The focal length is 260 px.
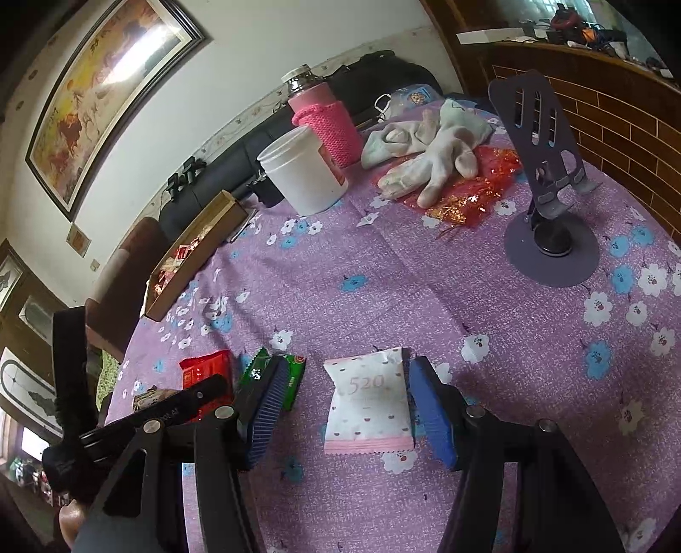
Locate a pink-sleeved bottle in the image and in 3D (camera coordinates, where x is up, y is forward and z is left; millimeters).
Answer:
(328, 123), at (247, 328, 29)

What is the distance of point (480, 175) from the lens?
21.0cm

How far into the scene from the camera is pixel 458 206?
0.196 metres

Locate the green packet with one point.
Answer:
(296, 374)

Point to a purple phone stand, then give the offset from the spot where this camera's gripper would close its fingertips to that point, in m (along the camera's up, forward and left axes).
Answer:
[549,238], offset (0.076, 0.021, -0.149)

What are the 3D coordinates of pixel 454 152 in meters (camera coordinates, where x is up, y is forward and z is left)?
(0.144, 0.228, -0.111)

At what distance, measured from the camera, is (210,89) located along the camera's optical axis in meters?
0.984

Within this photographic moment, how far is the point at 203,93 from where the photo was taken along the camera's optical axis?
3.247 ft

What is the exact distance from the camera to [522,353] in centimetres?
12.6

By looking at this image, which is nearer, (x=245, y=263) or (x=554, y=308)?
(x=554, y=308)

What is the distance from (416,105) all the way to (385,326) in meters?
1.007

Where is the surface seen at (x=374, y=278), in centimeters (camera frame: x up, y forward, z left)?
(1.1, 21.6, -2.2)

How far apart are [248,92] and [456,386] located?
63.35 inches

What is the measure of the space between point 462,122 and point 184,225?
1643mm

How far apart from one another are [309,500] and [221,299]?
0.868ft

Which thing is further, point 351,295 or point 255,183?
point 255,183

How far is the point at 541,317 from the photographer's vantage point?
0.131m

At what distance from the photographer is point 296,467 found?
5.86 inches

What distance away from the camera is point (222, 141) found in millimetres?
1277

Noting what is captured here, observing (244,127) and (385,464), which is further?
(244,127)
